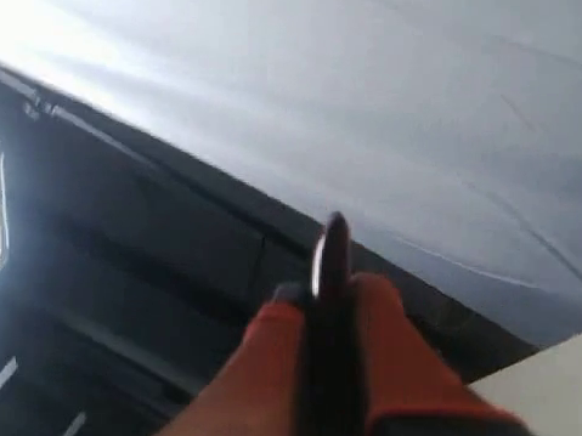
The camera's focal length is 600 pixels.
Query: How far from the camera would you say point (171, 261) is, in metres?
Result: Somewhere near 2.150 metres.
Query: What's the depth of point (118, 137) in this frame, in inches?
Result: About 39.1 inches.
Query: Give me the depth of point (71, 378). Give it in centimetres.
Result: 297.7 centimetres or so.
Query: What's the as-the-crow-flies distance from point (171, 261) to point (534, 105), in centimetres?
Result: They're about 178.8 centimetres apart.
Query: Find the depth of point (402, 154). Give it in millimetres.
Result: Looks like 642 millimetres.
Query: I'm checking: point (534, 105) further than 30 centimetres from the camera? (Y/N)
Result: Y.
